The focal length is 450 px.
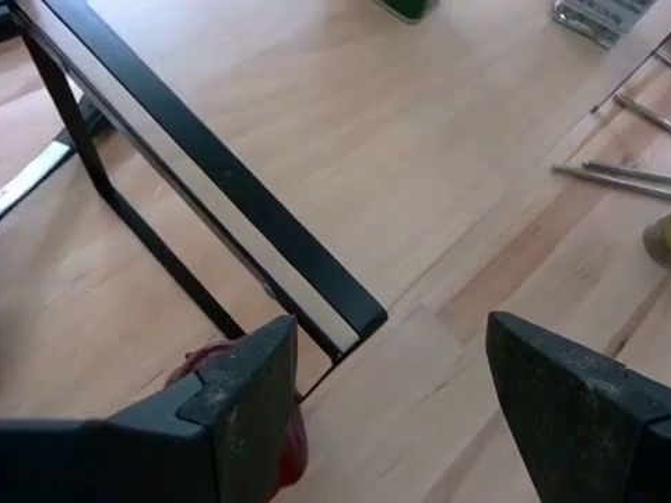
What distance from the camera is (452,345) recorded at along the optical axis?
1.041 ft

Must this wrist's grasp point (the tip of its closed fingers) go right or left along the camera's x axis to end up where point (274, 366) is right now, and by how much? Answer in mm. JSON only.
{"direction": "left", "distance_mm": 24}

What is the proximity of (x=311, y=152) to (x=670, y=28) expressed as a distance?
9.88 inches

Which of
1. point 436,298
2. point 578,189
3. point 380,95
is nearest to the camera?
point 380,95

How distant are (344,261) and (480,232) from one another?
0.737 feet

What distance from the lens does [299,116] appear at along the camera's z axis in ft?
0.624

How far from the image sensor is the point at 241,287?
0.308 m

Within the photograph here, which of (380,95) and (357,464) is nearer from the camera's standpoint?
(380,95)

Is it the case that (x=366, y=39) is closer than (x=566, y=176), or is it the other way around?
(x=366, y=39)

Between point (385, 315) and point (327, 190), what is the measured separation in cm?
6.8

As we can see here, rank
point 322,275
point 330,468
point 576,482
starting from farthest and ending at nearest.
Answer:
point 330,468, point 322,275, point 576,482

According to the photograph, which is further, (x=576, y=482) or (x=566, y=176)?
(x=566, y=176)

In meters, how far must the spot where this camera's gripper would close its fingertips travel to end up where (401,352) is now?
0.208

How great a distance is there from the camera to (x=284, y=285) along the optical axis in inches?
6.20

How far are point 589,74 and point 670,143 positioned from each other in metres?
0.292

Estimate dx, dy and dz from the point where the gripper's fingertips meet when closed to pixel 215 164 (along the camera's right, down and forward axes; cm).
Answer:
(-4.8, -4.6, 2.7)

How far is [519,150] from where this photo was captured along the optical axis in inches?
8.12

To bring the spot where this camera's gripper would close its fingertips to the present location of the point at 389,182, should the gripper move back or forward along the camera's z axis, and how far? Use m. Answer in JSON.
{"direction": "forward", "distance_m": 0.076}

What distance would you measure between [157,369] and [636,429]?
0.271 m

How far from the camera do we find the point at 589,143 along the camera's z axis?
1.396 ft

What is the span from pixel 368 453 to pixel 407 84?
0.215 metres

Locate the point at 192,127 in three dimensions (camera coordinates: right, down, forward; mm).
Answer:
(-44, -38, 140)

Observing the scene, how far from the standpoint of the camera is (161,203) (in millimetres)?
323

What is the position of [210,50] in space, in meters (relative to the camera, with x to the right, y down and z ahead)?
(-0.054, -0.086, 0.195)

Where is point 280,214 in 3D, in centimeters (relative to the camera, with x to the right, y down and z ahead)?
(-1.6, -1.1, 13.2)

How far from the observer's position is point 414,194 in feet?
0.609

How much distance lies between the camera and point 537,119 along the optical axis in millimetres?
217
